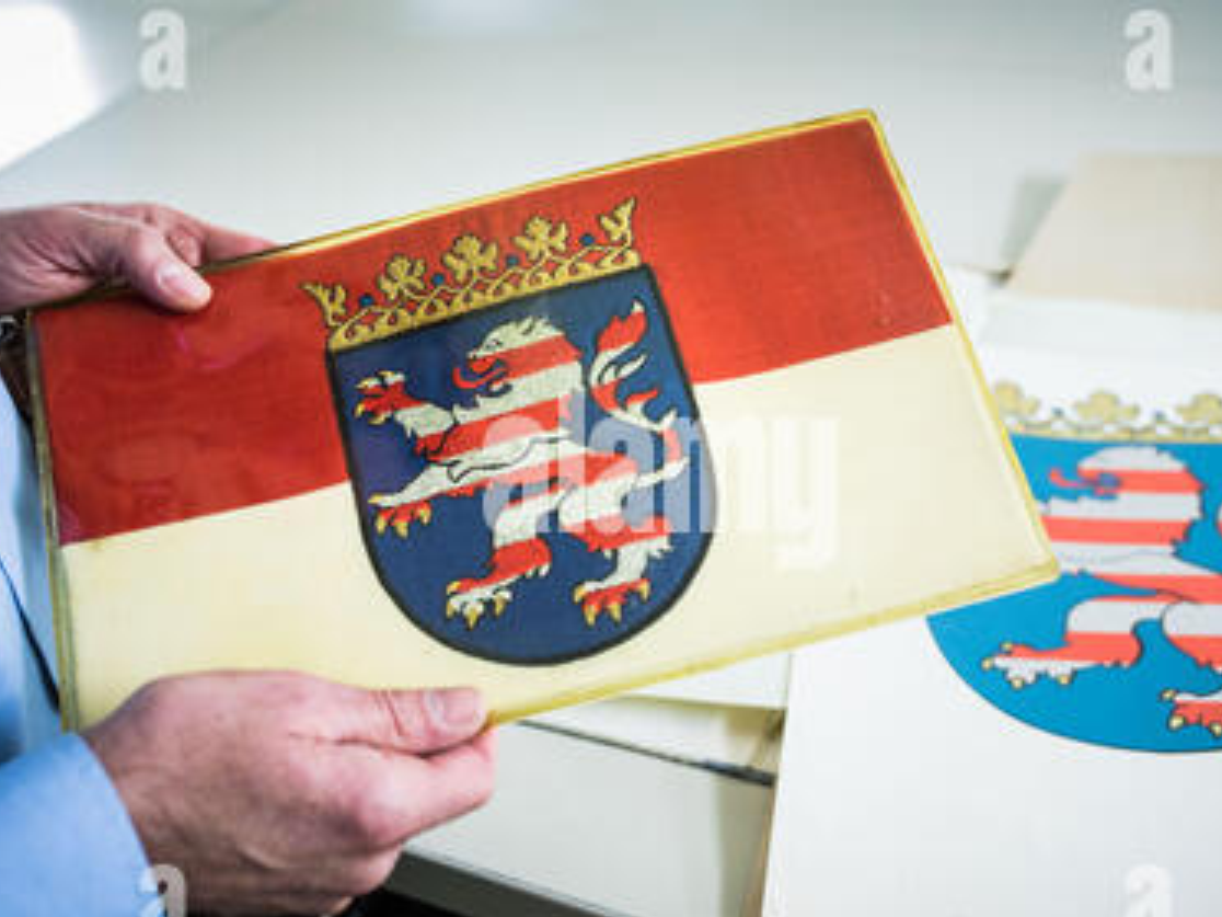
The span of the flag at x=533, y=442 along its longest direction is 31.0 cm.
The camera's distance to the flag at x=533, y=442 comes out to 32.7 cm.
